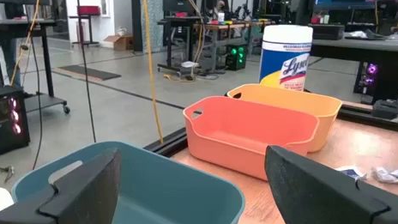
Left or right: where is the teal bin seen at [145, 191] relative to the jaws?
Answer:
left
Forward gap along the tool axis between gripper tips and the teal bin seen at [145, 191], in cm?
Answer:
19.3
